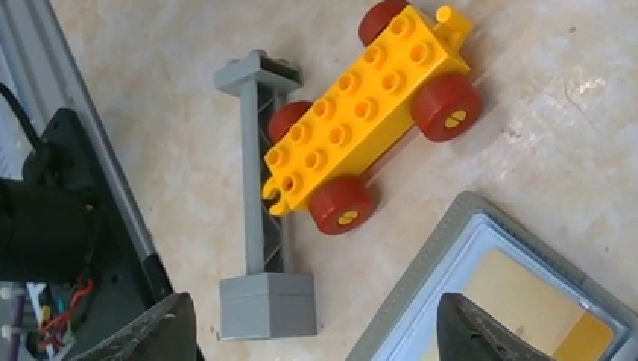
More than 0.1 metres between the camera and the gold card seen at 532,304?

Yes

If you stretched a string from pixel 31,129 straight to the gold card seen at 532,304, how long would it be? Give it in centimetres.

Somewhere around 39.3 centimetres.

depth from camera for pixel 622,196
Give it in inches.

Close to 9.0 inches.

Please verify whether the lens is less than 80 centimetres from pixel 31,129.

Yes

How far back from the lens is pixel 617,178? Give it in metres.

Somewhere near 0.230 metres.

